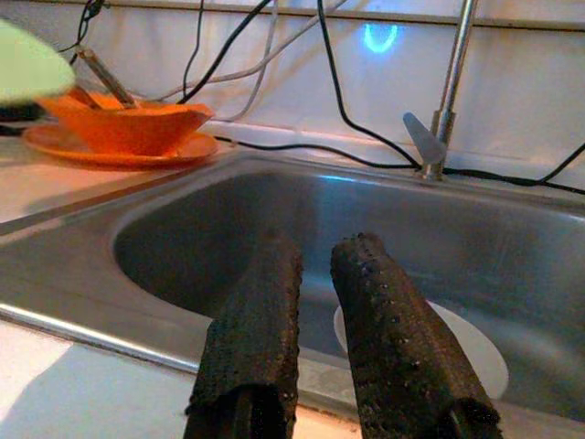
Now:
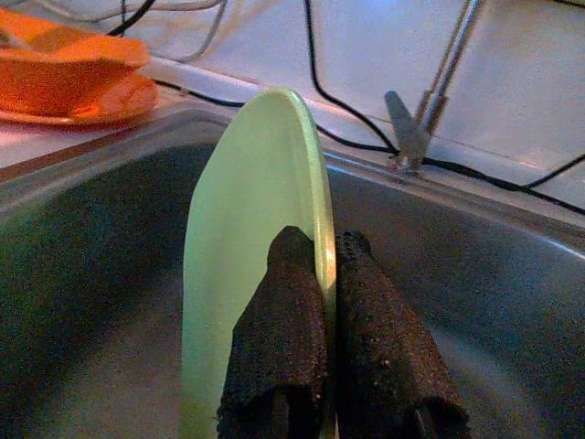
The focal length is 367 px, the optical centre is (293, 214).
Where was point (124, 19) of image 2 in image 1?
[185, 94]
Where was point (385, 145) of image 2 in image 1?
[410, 163]
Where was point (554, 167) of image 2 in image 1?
[563, 159]
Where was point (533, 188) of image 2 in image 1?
[549, 181]
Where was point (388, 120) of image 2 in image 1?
[409, 142]
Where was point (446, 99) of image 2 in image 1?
[454, 114]
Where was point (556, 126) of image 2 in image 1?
[556, 126]
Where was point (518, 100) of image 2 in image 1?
[518, 109]
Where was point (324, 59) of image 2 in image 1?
[347, 101]
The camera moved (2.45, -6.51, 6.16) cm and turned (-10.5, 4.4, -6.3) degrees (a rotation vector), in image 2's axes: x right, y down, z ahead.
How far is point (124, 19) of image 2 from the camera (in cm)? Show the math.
Same point in image 1: (185, 94)
Lens distortion: small
Without the rotation = (185, 94) rotated by (10.5, -4.4, 6.3) degrees = (162, -5)
Shift in x = 162 - 124 = 38 px
Pixels from centre = 162 - 293 = -131 px
Depth = (focal length * move right - pixels from centre * move ahead) / shift = (367 * 2.45 - (-131) * 6.16) / 38 = (899.15 - (-806.96)) / 38 = 1706.11 / 38 = 44.9 cm
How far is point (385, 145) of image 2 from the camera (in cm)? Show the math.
Same point in image 1: (410, 163)
Lens distortion: small
Without the rotation = (410, 163) rotated by (10.5, -4.4, 6.3) degrees = (392, 106)
Shift in y = 106 - 145 = -39 px
Pixels from centre = 106 - 214 = -108 px
Depth = (focal length * move down - pixels from centre * move ahead) / shift = (367 * (-6.51) - (-108) * 6.16) / (-39) = (-2389.17 - (-665.28)) / (-39) = -1723.89 / (-39) = 44.2 cm
